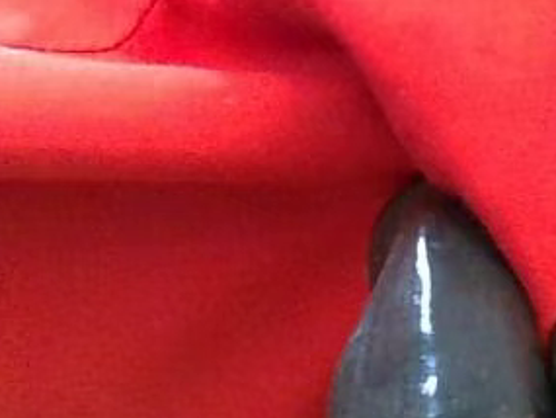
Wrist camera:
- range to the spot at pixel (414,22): 6 cm
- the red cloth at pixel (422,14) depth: 6 cm
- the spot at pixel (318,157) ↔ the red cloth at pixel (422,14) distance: 2 cm
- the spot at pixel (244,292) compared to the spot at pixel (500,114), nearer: The spot at pixel (500,114)
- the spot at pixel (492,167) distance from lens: 6 cm
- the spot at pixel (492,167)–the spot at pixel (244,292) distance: 5 cm
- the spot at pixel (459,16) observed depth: 6 cm
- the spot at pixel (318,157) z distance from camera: 8 cm
